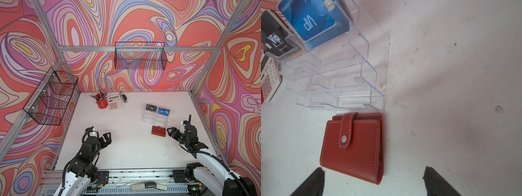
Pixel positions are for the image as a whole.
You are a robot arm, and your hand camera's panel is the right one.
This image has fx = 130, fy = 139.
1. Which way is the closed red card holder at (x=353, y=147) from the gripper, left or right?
left
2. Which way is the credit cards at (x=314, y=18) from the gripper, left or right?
left
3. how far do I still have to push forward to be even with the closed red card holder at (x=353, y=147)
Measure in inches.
about 2.7in
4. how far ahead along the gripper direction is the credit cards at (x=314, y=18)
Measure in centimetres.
about 10.8cm
